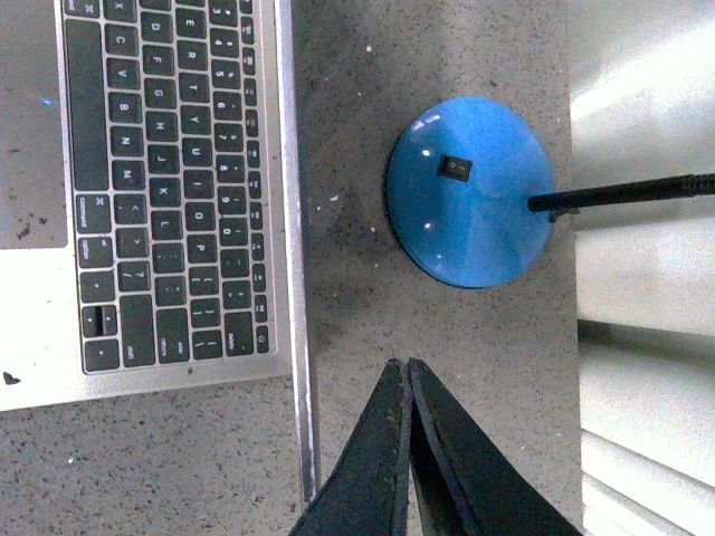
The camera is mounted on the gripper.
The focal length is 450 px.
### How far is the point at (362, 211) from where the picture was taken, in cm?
30.5

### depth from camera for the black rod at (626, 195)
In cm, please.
24.5

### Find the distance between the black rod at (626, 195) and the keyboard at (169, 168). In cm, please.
25.9

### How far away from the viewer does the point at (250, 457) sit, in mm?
279

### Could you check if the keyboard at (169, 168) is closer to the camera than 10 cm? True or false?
False

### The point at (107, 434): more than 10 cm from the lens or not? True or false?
True

